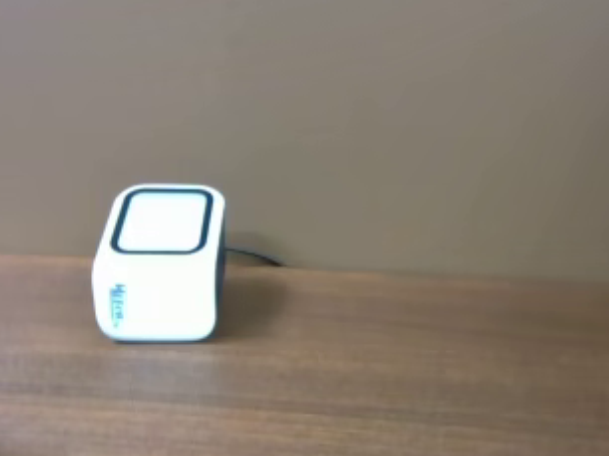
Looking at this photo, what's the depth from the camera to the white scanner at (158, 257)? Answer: Around 48.0cm.
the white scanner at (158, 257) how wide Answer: Around 9.4cm, I'd say.
